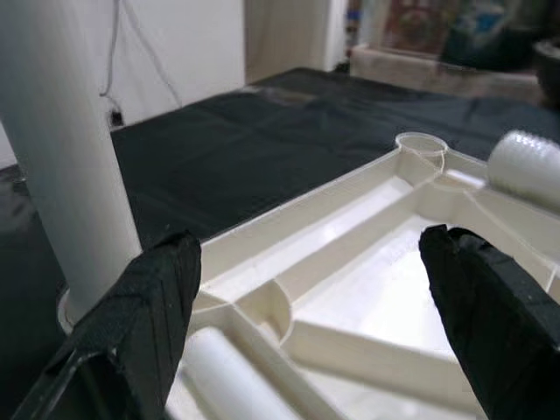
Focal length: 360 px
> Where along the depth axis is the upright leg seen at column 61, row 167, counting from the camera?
Maybe 16.3 centimetres.
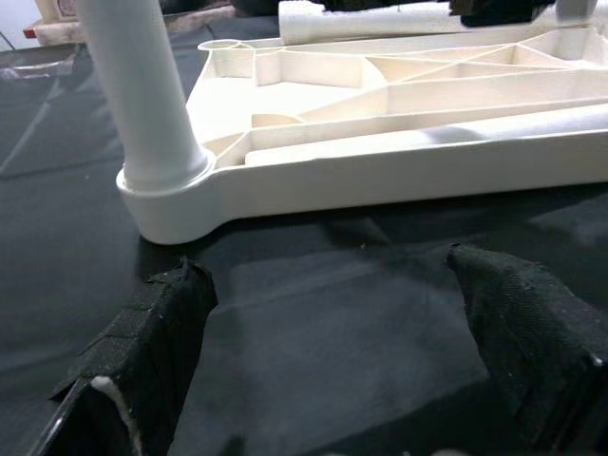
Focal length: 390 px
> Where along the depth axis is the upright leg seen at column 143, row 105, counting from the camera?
Maybe 17.2 centimetres.
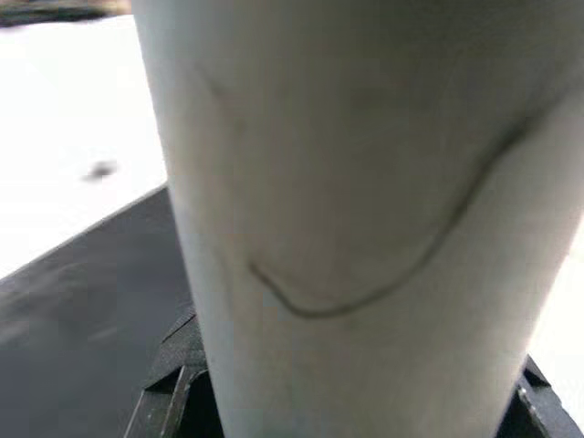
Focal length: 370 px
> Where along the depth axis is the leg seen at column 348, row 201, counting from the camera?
Maybe 4.4 centimetres.
